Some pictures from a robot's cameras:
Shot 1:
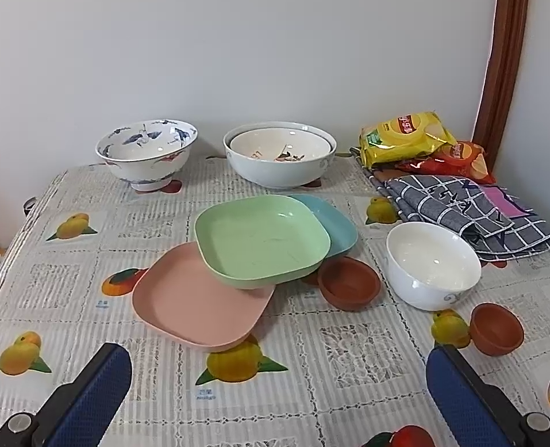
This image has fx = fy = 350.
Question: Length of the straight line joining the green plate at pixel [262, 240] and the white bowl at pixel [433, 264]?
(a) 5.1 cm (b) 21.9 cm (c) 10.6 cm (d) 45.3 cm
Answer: b

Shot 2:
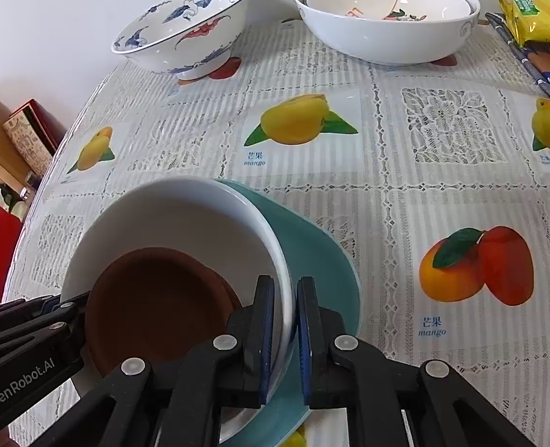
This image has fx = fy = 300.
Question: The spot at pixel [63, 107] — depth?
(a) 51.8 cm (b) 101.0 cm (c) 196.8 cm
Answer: a

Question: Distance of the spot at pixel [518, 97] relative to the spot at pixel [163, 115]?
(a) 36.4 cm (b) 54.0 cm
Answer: a

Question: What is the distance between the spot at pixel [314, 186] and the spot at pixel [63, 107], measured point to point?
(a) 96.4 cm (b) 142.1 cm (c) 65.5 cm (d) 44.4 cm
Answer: c

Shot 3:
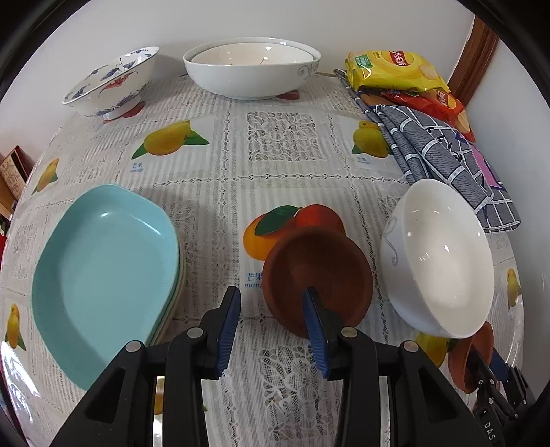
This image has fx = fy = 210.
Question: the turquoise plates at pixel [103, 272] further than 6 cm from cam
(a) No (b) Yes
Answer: b

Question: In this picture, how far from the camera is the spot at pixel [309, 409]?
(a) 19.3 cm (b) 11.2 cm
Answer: b

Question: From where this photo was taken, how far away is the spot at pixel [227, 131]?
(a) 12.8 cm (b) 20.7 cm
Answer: b

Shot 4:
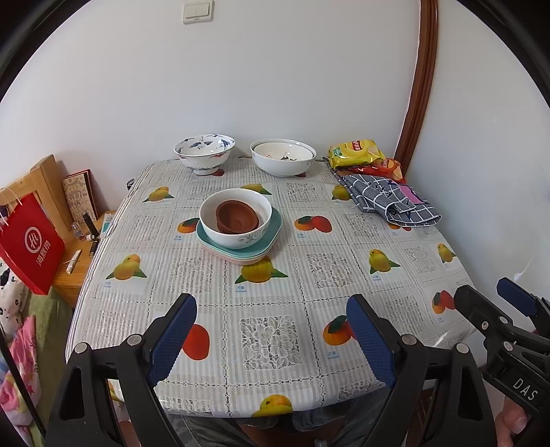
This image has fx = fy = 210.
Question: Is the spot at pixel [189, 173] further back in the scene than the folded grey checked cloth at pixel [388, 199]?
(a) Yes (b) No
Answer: a

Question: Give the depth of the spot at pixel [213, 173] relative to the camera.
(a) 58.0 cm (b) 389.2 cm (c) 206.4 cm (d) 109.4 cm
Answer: a

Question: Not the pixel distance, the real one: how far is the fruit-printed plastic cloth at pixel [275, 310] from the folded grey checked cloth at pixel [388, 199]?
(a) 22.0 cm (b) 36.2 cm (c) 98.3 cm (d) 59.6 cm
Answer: b

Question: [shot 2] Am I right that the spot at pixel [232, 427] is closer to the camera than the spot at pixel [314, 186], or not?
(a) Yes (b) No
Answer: a

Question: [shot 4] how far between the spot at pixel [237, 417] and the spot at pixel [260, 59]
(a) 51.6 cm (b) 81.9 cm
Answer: b

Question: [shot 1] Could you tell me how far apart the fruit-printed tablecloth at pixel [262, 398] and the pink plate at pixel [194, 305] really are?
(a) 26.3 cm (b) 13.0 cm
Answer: b

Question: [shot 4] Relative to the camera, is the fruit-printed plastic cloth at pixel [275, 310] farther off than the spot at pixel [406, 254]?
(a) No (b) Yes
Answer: a

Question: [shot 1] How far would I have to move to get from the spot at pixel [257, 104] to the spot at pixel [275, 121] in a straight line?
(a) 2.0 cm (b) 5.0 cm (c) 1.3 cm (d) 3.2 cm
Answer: b

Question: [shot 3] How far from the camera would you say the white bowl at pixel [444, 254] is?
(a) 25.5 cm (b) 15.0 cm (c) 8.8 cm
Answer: b

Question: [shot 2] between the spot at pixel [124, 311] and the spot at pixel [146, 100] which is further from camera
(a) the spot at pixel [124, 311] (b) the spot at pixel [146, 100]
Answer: b

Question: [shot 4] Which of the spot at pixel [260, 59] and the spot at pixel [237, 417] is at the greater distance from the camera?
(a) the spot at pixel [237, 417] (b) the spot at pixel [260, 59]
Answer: b

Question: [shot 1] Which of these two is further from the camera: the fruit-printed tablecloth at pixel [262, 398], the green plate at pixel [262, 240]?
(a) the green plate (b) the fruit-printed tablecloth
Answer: a

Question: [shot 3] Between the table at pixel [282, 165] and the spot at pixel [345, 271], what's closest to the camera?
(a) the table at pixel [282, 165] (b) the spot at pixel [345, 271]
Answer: b

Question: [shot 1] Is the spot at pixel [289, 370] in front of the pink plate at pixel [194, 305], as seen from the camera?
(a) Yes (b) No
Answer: a

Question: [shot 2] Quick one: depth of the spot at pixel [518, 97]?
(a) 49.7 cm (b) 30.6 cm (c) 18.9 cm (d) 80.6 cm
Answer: c

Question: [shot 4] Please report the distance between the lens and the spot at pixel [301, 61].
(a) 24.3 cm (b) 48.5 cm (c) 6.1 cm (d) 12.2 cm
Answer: b

